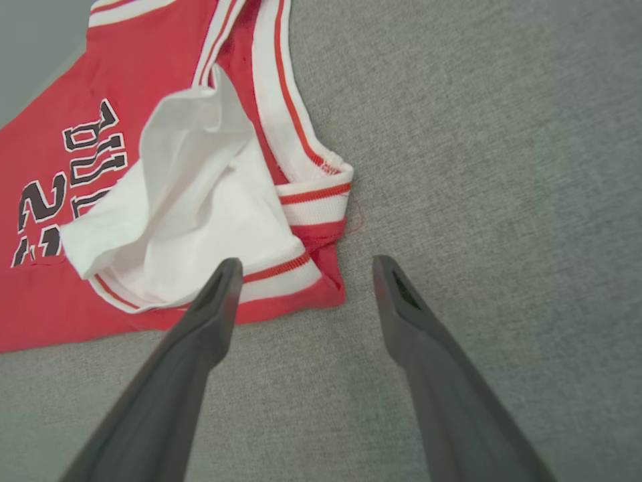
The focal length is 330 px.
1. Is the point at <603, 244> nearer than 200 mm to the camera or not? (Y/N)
Y.
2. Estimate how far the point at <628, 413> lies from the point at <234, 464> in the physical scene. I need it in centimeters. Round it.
15
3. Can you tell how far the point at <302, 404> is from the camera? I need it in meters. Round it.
0.13
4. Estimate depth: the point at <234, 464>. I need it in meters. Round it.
0.15
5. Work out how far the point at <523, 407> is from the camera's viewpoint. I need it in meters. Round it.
0.11
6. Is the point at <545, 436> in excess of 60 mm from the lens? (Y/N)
Y.
